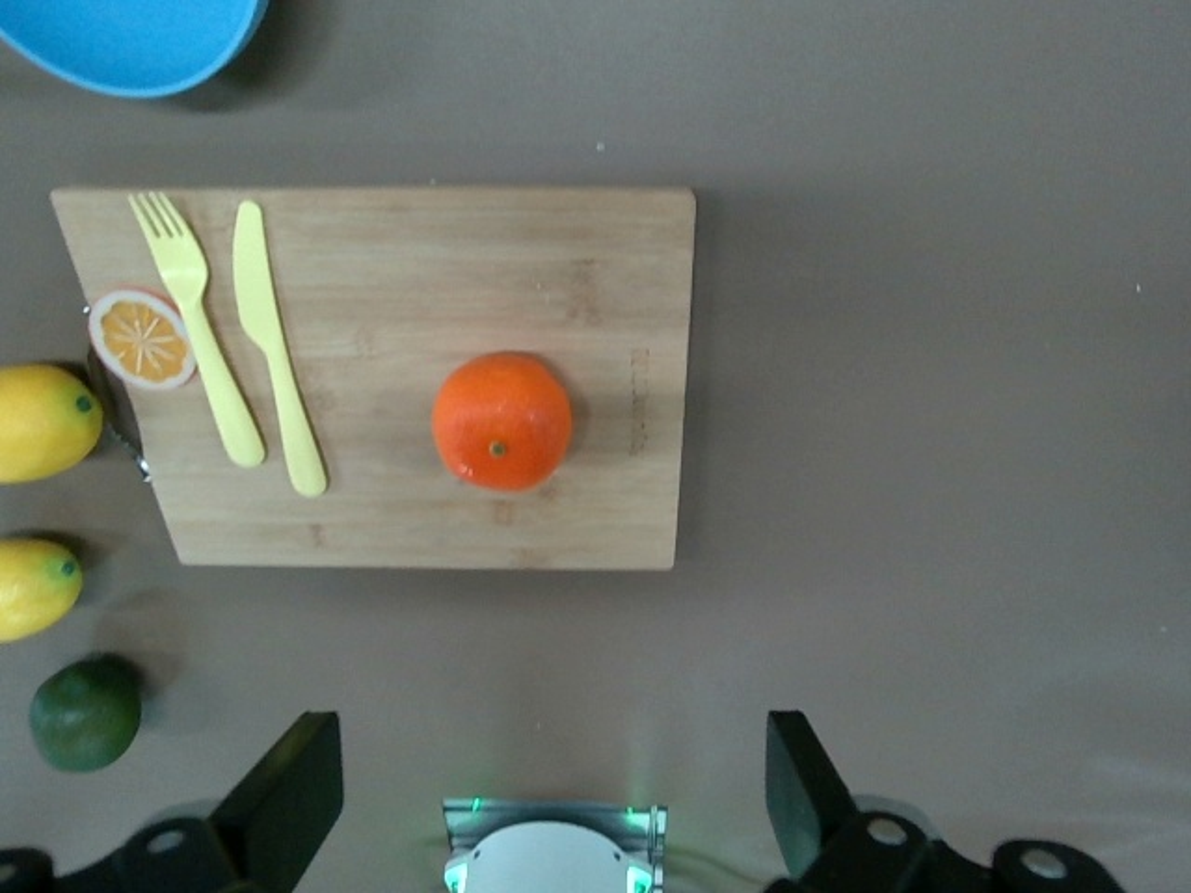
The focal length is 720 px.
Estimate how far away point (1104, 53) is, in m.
0.34
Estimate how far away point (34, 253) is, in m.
0.39
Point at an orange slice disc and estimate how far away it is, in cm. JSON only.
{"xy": [146, 341], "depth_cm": 40.0}
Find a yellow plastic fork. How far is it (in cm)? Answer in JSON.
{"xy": [192, 320], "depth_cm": 39.0}
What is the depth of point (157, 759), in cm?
59.4
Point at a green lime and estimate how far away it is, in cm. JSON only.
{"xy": [86, 711], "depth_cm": 50.5}
